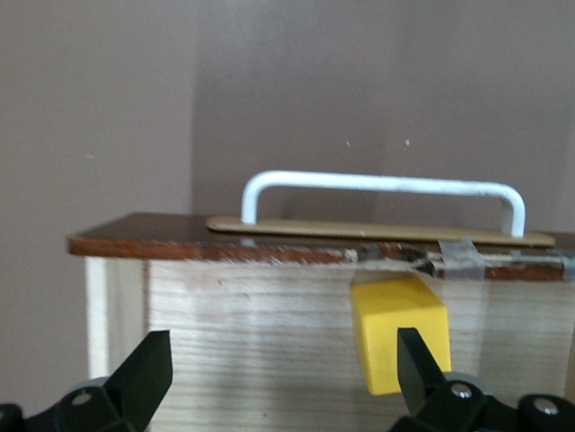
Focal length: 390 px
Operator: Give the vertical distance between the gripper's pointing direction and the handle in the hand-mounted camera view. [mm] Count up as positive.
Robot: 34
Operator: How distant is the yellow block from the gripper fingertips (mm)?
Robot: 80
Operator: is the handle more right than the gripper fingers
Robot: Yes
